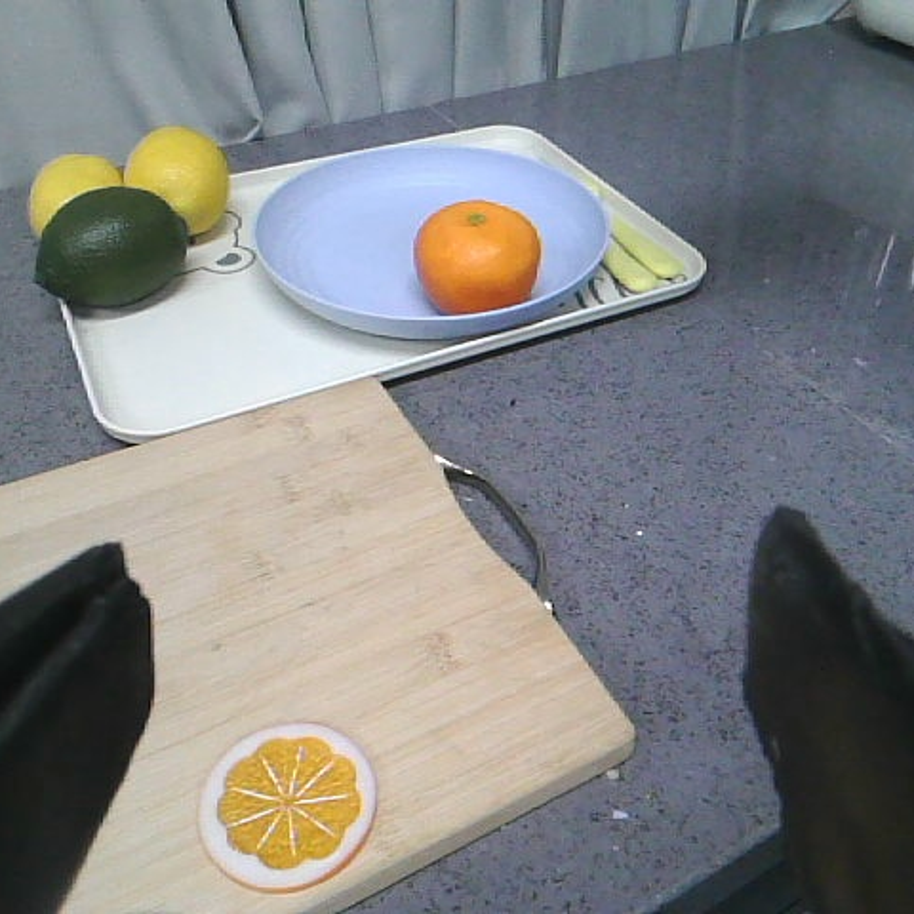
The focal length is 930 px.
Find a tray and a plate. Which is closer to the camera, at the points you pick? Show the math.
Tray: pixel (223, 343), depth ≈ 54.4 cm
Plate: pixel (337, 229), depth ≈ 64.8 cm
Compare the depths: 54.4 < 64.8
Closer to the camera: tray
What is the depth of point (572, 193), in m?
0.634
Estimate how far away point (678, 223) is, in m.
0.664
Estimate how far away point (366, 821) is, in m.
0.310
